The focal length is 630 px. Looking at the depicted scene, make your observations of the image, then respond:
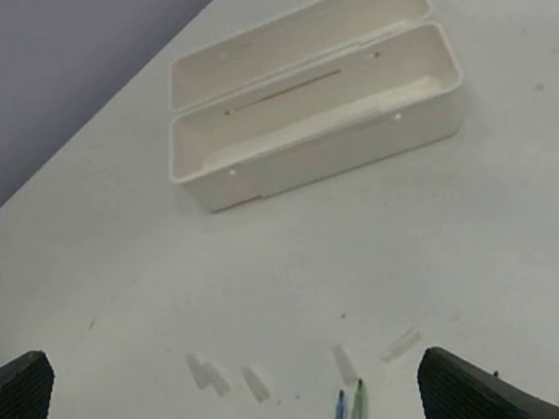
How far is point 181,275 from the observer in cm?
59.4

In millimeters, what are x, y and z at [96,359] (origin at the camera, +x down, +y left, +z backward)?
(140, 172, -566)

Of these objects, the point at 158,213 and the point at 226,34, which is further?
the point at 226,34

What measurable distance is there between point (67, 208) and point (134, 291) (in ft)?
0.578

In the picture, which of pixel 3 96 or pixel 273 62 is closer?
pixel 273 62

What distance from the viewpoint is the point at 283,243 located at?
22.63 inches

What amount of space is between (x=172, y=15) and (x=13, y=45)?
0.752 ft

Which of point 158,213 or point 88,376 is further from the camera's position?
point 158,213

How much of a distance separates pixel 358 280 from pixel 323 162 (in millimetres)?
118

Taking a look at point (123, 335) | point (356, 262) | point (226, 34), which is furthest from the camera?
point (226, 34)

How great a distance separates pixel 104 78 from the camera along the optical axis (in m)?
0.847

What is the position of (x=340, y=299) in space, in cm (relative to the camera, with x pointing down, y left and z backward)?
(7.5, -5.0, -51.8)

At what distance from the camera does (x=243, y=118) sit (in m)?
0.641

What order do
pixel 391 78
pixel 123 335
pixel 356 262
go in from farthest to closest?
pixel 391 78 > pixel 123 335 > pixel 356 262

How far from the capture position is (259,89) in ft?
2.034

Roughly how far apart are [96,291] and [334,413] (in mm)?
289

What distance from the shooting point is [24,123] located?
792 mm

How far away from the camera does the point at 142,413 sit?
0.513 meters

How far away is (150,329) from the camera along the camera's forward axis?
22.33 inches

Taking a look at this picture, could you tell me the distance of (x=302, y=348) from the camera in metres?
0.500

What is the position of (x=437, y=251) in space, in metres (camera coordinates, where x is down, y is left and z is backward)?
(0.035, -0.128, -0.515)

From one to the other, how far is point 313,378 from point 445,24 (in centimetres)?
40.6

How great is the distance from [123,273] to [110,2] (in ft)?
1.269
